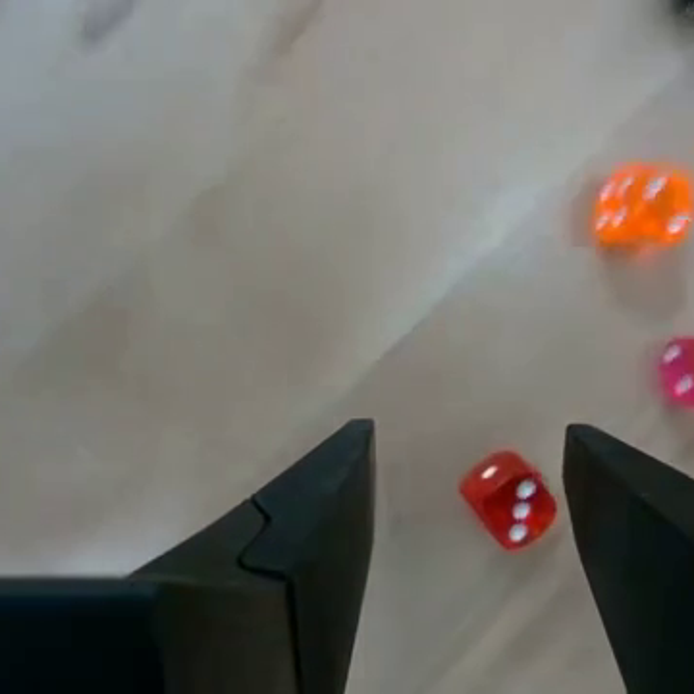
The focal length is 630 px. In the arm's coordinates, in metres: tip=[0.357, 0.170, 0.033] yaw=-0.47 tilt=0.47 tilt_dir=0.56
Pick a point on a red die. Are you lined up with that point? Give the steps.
Red die: pixel (507, 500)
Spot straight below the gripper: (443, 450)
Error right in the image ~ 0.011 m
Error up in the image ~ -0.009 m
Image right, in the arm's axes = (cos(yaw), sin(yaw)) = (cos(-0.47), sin(-0.47)) = (0.892, -0.453)
Image up, in the arm's axes = (-sin(yaw), cos(yaw)) = (0.453, 0.892)
Move = error right * image right + error up * image up = 0.011 * (0.892, -0.453) + (-0.009) * (0.453, 0.892) = (0.006, -0.013) m
Goal = tip + move = (0.357, 0.170) + (0.006, -0.013) = (0.363, 0.157) m
Length of the move = sqrt(0.006**2 + (-0.013)**2) = 0.014 m
Lined up (within 0.02 m)? 0.014 < 0.02, so yes
